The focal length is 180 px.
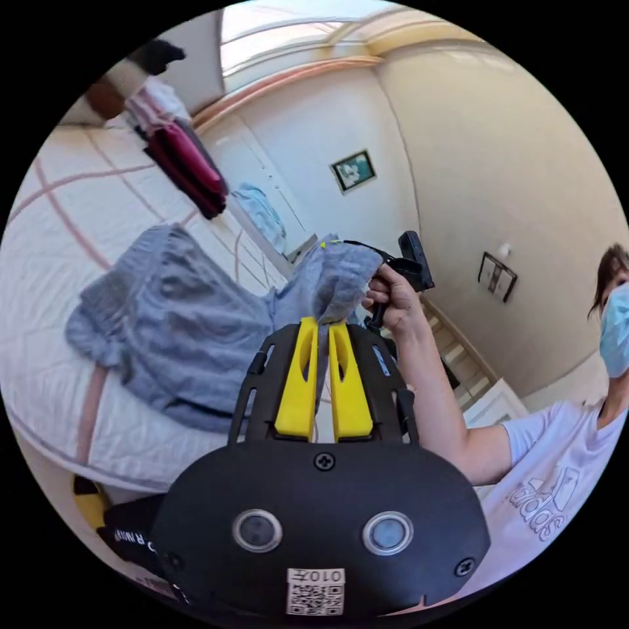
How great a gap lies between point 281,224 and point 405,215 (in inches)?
83.26

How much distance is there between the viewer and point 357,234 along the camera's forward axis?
257.1 cm

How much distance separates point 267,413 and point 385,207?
3.111 meters

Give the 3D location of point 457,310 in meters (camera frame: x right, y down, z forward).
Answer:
(2.838, -0.202, 3.071)

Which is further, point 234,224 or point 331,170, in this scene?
point 331,170

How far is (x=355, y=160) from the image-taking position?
1786 millimetres

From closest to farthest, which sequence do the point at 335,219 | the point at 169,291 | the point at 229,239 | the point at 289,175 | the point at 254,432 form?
the point at 254,432, the point at 169,291, the point at 229,239, the point at 289,175, the point at 335,219

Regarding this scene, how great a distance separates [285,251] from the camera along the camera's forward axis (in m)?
2.247

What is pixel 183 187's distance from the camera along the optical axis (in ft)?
1.106

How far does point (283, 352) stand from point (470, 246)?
3080 millimetres

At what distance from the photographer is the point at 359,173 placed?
1.928 meters

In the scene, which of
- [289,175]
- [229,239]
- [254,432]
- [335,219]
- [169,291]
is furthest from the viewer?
[335,219]

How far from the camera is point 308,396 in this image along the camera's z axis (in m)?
0.074

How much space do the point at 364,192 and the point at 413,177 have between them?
0.964m

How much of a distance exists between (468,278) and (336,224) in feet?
7.490

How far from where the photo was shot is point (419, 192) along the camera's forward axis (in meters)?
2.241

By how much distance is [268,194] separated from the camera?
1747 mm

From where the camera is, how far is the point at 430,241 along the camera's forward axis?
280.9 centimetres

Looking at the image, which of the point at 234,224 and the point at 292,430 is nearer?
the point at 292,430

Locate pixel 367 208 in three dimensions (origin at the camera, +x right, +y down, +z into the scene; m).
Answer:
(0.749, -1.631, 2.323)

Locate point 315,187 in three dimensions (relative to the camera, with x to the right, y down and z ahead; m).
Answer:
(-0.012, -1.635, 1.925)

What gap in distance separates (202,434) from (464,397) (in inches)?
166.07

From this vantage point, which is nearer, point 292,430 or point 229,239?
point 292,430
